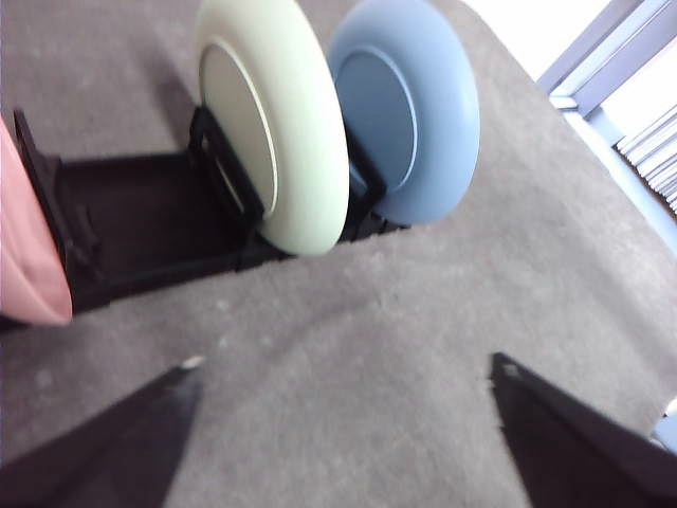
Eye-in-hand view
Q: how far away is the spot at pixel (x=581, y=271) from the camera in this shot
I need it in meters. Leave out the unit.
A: 0.657
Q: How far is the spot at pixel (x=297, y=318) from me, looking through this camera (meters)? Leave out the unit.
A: 0.396
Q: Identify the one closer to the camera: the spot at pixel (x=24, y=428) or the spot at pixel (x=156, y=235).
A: spot at pixel (x=24, y=428)
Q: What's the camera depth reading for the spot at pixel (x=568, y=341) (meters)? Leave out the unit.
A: 0.560
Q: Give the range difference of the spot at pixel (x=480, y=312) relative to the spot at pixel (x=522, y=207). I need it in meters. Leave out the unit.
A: -0.159
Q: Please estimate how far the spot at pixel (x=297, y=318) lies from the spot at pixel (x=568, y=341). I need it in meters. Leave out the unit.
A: 0.343
